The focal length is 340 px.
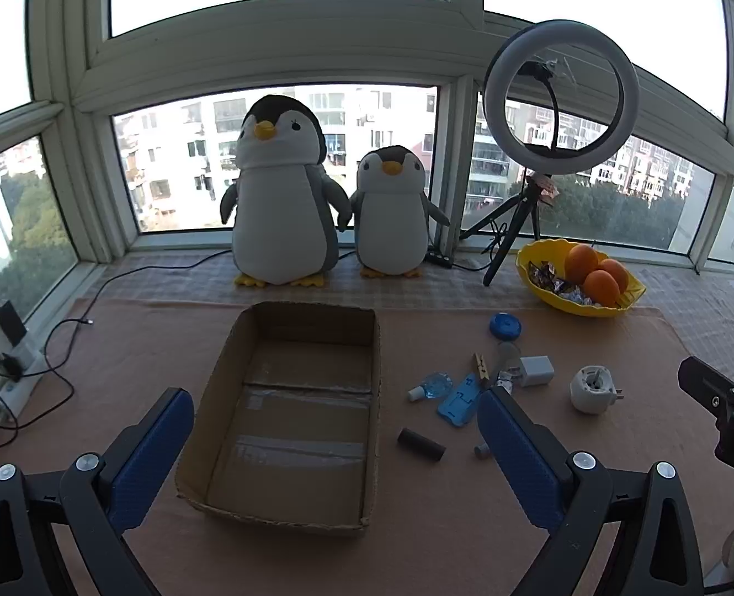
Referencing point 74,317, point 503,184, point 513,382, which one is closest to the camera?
point 513,382

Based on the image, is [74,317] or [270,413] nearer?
[270,413]

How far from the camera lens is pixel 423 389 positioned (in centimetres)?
38.7

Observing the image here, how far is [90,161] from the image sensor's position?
0.461 m

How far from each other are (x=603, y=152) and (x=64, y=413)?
886 mm

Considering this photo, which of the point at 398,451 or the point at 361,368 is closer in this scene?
the point at 398,451

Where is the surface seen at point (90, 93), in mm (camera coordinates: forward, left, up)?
(374, 490, 373)

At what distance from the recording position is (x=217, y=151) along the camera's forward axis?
0.557 m

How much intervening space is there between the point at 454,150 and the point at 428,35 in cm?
20.2

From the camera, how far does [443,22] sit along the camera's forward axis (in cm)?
37.4

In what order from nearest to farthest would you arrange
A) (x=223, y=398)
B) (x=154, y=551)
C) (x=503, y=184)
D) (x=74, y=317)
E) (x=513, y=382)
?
(x=154, y=551) < (x=223, y=398) < (x=513, y=382) < (x=74, y=317) < (x=503, y=184)

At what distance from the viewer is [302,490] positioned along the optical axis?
28.9 cm

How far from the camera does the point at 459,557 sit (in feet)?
0.791

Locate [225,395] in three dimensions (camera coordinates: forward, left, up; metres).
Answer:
(0.340, 0.154, -0.109)

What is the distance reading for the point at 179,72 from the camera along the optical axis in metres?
0.393

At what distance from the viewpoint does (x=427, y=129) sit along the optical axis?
54.3 centimetres

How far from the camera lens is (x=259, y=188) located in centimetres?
46.9

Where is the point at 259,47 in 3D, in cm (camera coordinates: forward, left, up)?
(38.5, 15.0, 37.3)

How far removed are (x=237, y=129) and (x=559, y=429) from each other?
69.1cm

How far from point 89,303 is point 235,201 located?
35.4cm

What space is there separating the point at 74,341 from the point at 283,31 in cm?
59.8

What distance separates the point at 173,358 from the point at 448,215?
1.671ft
